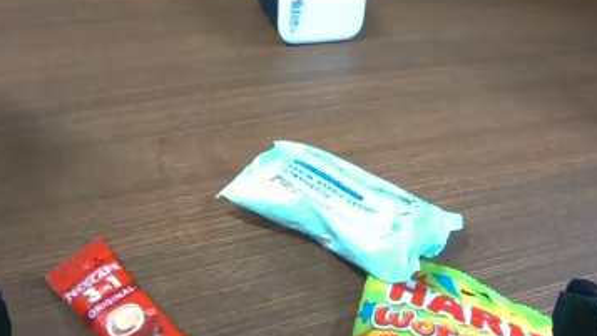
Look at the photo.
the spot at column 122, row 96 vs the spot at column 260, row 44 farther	the spot at column 260, row 44
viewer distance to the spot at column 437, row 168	39.5 cm
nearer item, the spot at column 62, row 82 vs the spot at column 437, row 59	the spot at column 62, row 82
